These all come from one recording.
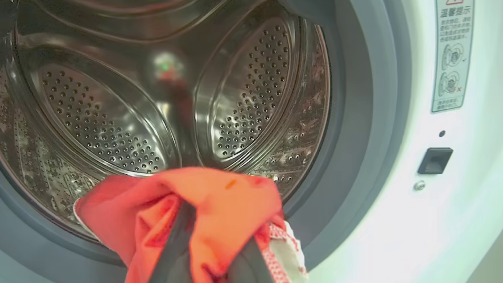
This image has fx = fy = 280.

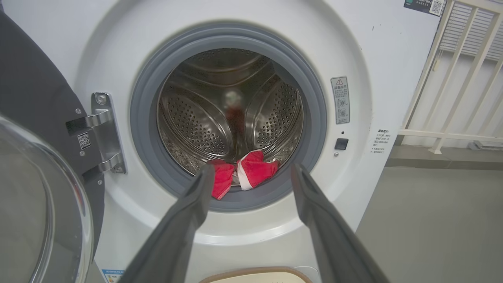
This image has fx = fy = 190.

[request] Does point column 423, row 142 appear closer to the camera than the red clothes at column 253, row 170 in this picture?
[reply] no
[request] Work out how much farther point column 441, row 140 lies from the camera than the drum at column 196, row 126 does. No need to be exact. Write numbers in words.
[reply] fifty-nine centimetres
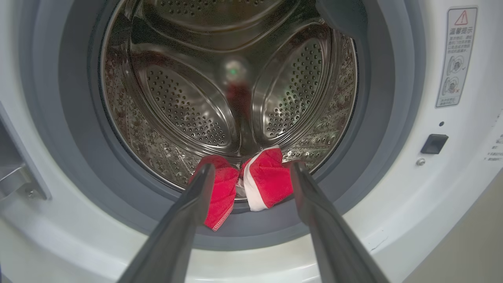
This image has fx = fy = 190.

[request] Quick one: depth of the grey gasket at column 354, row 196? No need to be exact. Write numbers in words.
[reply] twenty-two centimetres
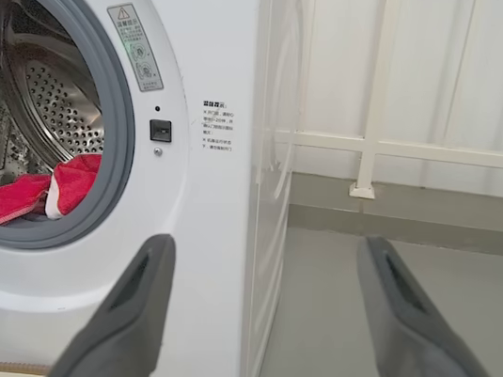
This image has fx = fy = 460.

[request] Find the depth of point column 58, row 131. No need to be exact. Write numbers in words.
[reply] ninety-two centimetres
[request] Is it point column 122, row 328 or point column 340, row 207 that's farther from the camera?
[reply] point column 340, row 207
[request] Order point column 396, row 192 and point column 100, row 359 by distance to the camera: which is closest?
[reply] point column 100, row 359
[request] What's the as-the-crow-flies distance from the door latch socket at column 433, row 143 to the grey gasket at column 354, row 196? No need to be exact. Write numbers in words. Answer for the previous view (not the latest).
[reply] ten centimetres
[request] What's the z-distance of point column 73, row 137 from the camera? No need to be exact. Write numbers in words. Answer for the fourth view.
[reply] ninety-two centimetres
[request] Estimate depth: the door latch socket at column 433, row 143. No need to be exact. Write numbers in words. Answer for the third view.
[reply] nineteen centimetres
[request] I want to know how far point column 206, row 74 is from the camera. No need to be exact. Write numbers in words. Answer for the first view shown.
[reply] fifty centimetres
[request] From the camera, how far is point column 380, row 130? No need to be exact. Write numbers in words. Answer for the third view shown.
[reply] eighteen centimetres
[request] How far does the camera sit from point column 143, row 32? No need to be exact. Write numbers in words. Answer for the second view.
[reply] twenty-five centimetres
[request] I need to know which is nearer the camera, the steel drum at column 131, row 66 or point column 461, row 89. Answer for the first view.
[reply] point column 461, row 89
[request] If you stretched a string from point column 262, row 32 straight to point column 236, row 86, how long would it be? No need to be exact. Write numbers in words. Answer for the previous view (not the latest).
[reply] fourteen centimetres
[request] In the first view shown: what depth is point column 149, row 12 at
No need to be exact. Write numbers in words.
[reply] forty-four centimetres
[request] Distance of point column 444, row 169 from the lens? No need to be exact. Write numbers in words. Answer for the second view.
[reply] one hundred twenty-seven centimetres
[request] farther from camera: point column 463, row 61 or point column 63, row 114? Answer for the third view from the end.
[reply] point column 463, row 61
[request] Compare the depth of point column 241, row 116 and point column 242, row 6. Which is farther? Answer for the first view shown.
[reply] point column 241, row 116
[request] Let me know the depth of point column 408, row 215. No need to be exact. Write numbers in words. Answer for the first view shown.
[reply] twenty-five centimetres
